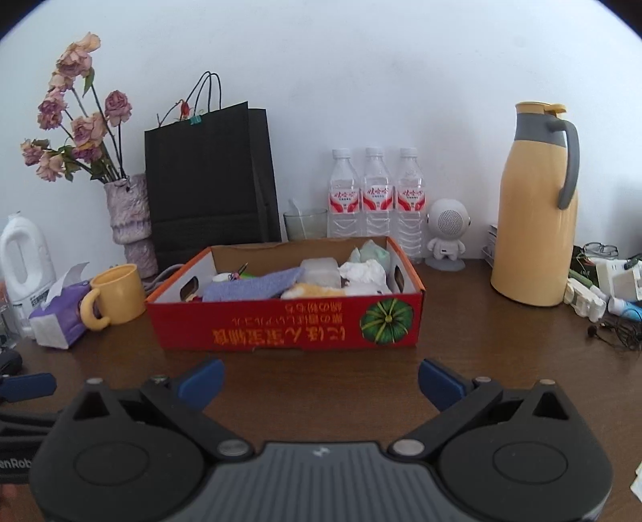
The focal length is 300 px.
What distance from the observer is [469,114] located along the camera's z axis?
47.7 cm

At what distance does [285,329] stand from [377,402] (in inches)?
5.05

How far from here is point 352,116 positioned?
0.518 m

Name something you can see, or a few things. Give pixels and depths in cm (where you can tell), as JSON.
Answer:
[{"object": "yellow mug", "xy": [116, 296], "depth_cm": 40.9}, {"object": "yellow thermos", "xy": [536, 209], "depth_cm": 34.1}, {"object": "orange plush", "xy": [310, 290]}, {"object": "blue-grey cloth", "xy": [250, 286], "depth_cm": 42.0}, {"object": "red cardboard box", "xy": [289, 324], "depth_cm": 32.3}]

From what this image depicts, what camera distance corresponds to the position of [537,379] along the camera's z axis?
252mm

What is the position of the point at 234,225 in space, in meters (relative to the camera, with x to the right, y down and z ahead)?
(-0.161, -0.119, 0.526)

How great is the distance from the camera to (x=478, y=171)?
524mm

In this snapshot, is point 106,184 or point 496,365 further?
point 106,184

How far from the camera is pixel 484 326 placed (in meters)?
0.358

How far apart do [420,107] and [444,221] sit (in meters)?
0.238

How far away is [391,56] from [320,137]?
0.235 metres

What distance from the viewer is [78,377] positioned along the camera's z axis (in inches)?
11.55

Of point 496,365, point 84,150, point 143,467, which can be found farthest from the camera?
point 84,150

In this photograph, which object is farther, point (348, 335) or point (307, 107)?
point (307, 107)

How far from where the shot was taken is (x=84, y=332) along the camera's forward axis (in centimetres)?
39.0

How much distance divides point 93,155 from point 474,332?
2.455 feet

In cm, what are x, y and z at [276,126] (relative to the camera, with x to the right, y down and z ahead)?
(-9.5, -33.6, 54.4)

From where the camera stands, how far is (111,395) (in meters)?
0.066
